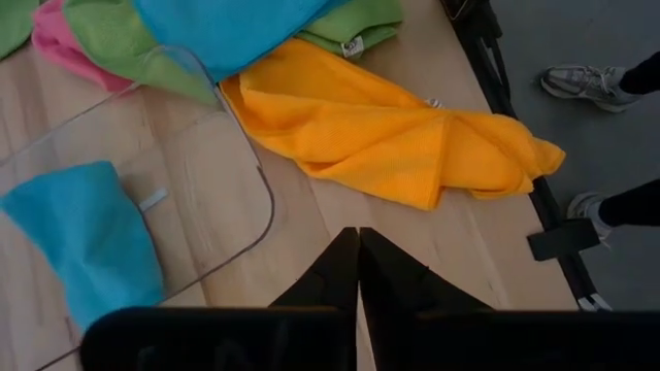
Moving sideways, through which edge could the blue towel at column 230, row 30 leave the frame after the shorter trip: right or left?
left
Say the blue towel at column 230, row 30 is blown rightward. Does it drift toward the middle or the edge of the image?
the middle
